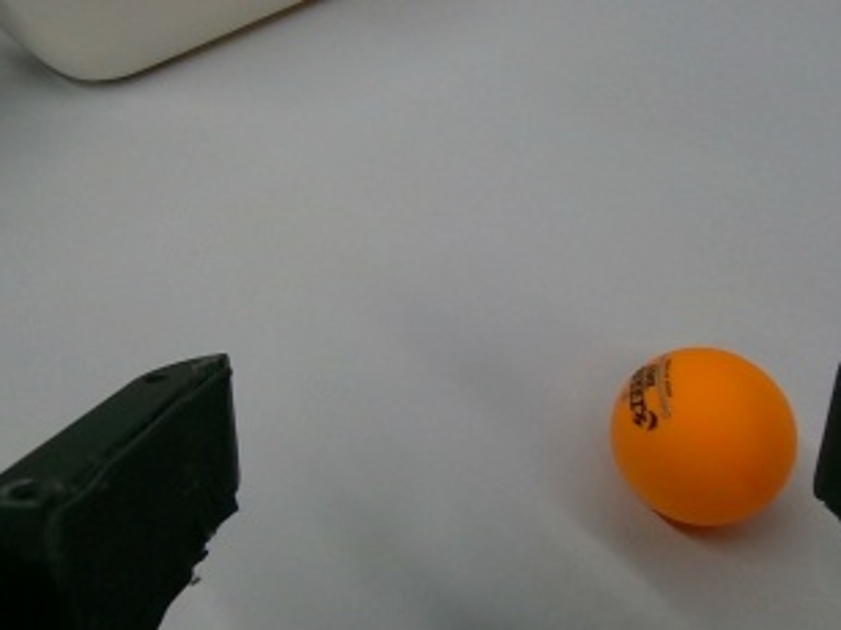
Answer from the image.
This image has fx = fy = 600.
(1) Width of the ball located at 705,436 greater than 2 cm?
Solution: Yes
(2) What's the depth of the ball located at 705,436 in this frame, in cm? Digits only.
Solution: 12.0
